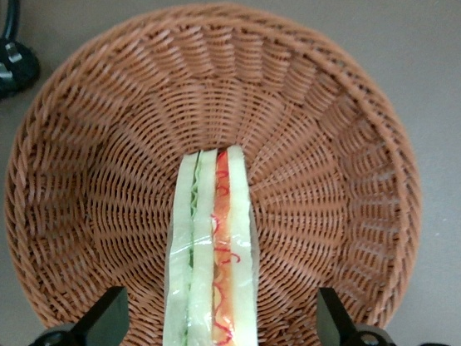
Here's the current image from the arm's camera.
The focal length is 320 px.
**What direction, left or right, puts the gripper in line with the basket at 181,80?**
Looks like left.

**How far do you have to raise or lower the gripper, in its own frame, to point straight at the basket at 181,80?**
Shift 4.8 inches up.

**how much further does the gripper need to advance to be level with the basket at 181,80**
Around 4.3 inches forward.

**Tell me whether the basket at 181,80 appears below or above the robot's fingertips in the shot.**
The basket at 181,80 appears above the robot's fingertips in the shot.

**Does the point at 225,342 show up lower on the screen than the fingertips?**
Yes.

